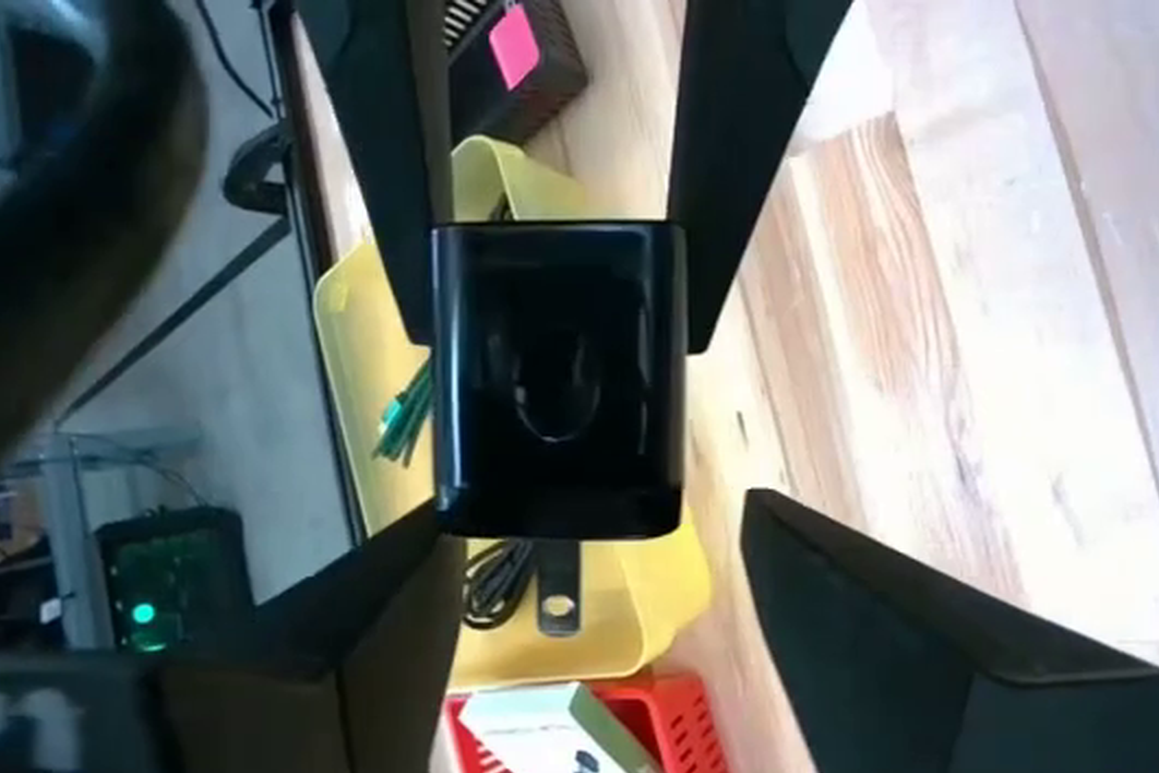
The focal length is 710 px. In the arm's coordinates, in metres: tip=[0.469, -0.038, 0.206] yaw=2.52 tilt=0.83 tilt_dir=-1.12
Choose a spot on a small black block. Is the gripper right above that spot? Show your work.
Small black block: pixel (559, 374)
Going straight down, the gripper lands at: (967, 456)
Gap right in the image ≈ 0.014 m (as if seen from straight overhead; perspective puts the point's pixel left of the landing spot)
Gap up in the image ≈ 0.021 m
Image right, in the arm's axes = (cos(yaw), sin(yaw)) = (cos(2.52), sin(2.52)) = (-0.813, 0.582)
Image up, in the arm's axes = (-sin(yaw), cos(yaw)) = (-0.582, -0.813)
Move = gap right * image right + gap up * image up = 0.014 * (-0.813, 0.582) + 0.021 * (-0.582, -0.813) = (-0.024, -0.009) m
New position = tip + move = (0.469, -0.038) + (-0.024, -0.009) = (0.445, -0.047) m
Length of the move = sqrt((-0.024)^2 + (-0.009)^2) = 0.026 m
Lined up (within 0.02 m)? 0.026 >= 0.02, so no
